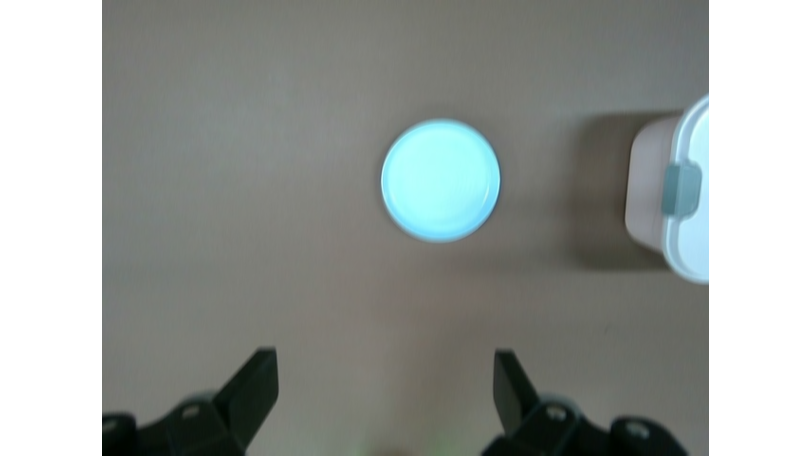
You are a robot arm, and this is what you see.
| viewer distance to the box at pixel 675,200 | 44.3 cm |
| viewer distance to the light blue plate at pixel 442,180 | 58.8 cm |
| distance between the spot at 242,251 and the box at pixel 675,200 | 62.8 cm |
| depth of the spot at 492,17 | 54.6 cm |
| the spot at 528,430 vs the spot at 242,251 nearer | The spot at 528,430 |
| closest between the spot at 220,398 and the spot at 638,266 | The spot at 220,398 |
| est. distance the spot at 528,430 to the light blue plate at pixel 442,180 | 50.9 cm |
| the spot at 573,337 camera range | 64.1 cm |
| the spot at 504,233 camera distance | 60.7 cm |
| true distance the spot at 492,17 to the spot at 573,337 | 54.0 cm |
